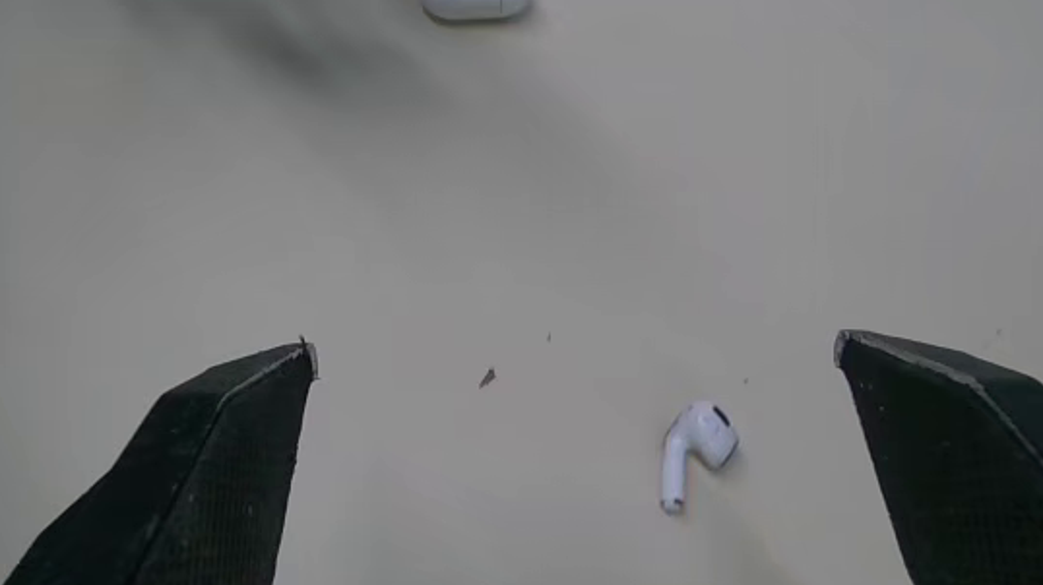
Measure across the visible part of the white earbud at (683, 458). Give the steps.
Actual span ≈ 2.6 cm
Opposite edges: (661, 484), (723, 415)
Span in the image = √((723 - 661)² + (484 - 415)²) = 93 px
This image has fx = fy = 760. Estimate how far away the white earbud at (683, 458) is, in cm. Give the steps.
Distance from the camera = focal length × actual span / span in the image = 760 × 2.6 / 93 = 21.2 cm
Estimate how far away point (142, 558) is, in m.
0.060
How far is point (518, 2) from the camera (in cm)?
32.5
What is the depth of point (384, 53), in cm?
31.0
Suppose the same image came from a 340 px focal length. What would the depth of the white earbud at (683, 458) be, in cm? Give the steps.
Distance from the camera = focal length × actual span / span in the image = 340 × 2.6 / 93 = 9.5 cm
